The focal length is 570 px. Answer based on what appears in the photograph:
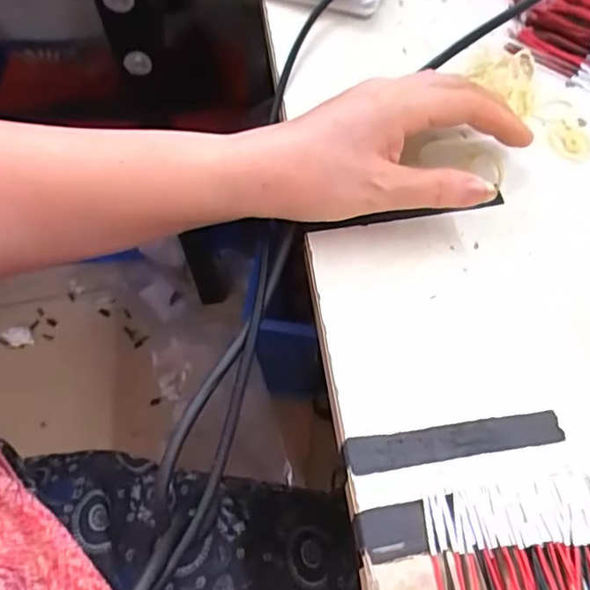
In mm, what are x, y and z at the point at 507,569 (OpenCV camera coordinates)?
(84, 107, 228)

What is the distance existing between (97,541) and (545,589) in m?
0.25

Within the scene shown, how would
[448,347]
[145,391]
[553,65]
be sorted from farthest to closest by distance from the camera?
[145,391] > [553,65] > [448,347]

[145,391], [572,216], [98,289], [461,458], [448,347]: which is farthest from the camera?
[98,289]

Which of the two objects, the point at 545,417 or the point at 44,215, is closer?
the point at 545,417

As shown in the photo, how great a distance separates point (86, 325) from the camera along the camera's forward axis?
1.10 m

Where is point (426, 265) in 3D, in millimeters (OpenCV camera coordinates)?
(70, -16, 301)

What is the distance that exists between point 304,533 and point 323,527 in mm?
12

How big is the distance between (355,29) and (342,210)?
0.19 metres

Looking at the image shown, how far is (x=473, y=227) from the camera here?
0.32m

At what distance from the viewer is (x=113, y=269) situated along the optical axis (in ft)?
3.71

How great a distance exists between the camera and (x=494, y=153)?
1.113ft

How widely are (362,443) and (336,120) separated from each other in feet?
0.51

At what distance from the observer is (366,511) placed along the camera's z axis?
24.4 cm

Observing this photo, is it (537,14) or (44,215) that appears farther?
(537,14)

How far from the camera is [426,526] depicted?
9.43 inches

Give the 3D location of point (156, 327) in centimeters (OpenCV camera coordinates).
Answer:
(-25.5, 5.8, 107.4)

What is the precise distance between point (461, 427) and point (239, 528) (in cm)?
18.1

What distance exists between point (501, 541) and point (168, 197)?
0.22 meters

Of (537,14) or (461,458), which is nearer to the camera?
(461,458)

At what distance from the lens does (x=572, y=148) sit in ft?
1.12

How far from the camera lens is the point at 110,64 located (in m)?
1.16

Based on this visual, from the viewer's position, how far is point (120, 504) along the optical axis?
14.88 inches
